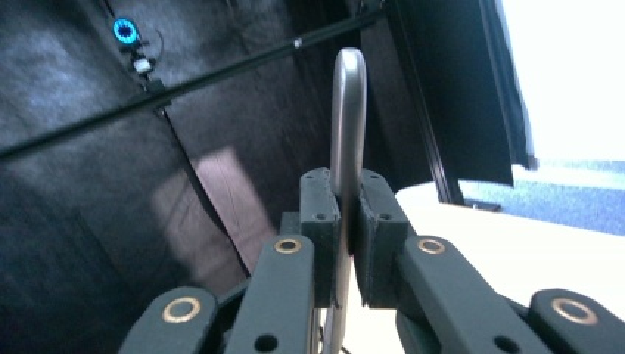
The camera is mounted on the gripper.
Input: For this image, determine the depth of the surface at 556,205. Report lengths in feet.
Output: roughly 4.7 ft
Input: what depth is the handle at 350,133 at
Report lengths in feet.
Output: roughly 0.3 ft
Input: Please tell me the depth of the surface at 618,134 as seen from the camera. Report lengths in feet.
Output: roughly 4.7 ft
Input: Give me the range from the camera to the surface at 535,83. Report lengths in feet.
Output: roughly 5.3 ft
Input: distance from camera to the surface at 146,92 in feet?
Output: roughly 3.4 ft
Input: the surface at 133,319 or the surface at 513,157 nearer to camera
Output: the surface at 133,319
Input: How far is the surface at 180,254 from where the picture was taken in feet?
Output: roughly 3.9 ft
